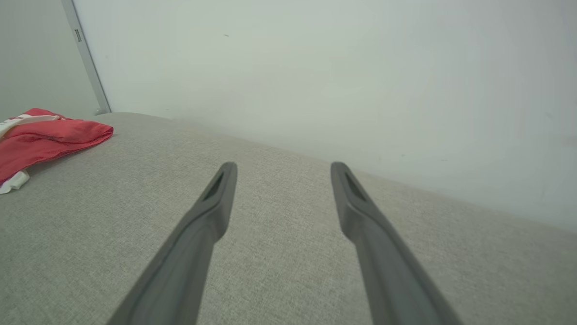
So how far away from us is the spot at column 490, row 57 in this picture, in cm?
I'd say 34.7 cm.
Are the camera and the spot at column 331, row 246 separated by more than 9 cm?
yes
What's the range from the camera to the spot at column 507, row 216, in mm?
297 mm from the camera.
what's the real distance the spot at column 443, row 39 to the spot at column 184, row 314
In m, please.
~0.465 m
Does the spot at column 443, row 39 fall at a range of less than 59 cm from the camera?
yes
